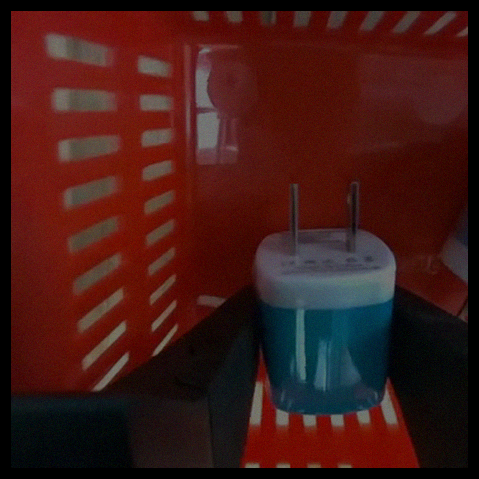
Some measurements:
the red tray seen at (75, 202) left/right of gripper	left
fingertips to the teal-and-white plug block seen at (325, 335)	0.8 in
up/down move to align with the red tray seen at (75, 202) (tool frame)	up by 1.5 in
